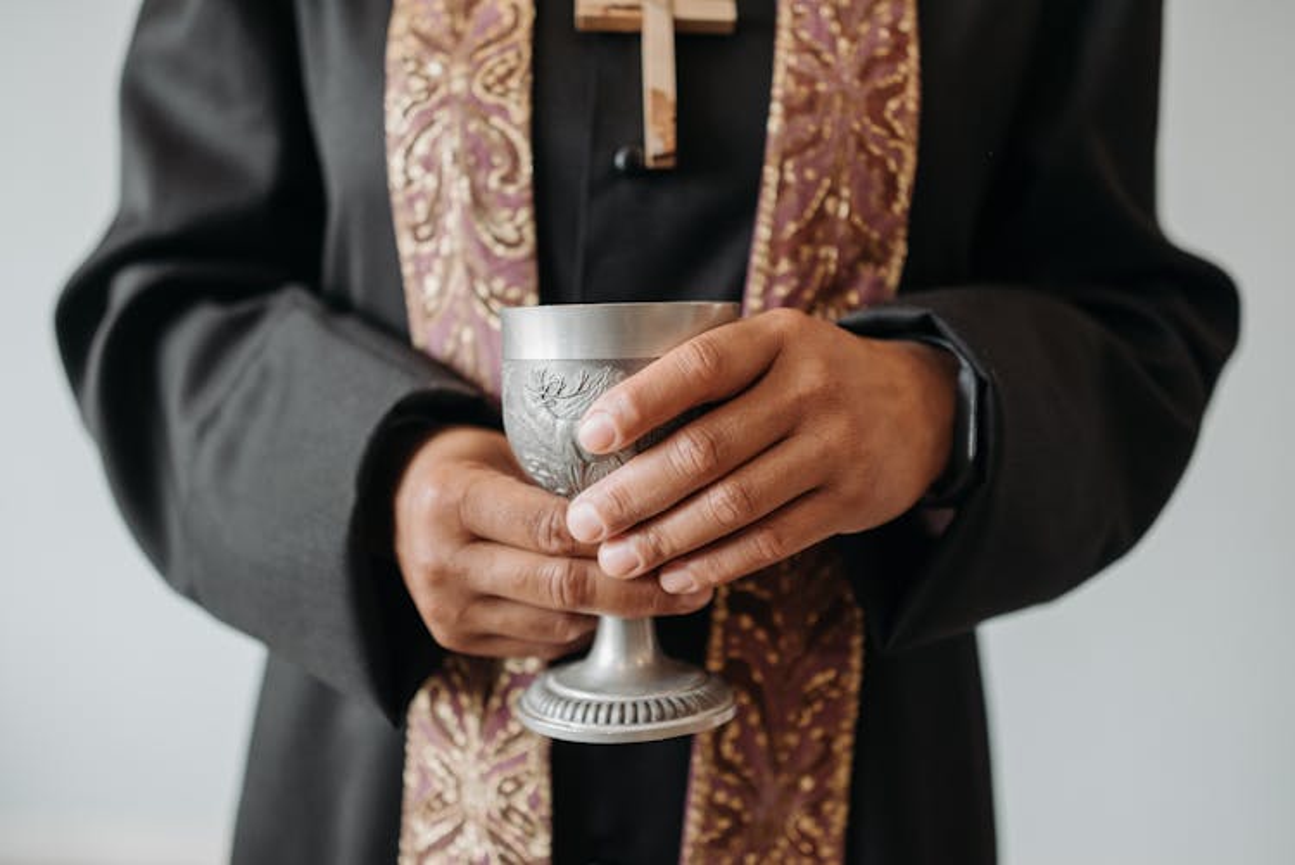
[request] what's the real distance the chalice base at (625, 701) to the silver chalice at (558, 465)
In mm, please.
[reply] Around 97 mm.
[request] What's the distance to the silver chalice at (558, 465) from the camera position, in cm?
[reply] Around 49 cm.
